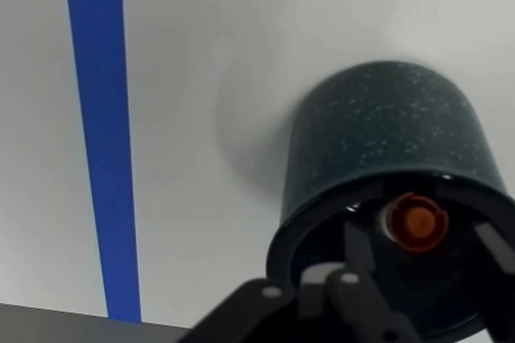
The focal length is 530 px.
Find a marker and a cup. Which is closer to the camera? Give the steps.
Marker: pixel (418, 222), depth: about 16.0 cm
Cup: pixel (391, 125), depth: about 19.5 cm
Compare the depths: 16.0 < 19.5
Answer: marker
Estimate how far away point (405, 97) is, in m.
0.211
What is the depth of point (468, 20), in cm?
22.5
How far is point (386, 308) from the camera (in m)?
0.109
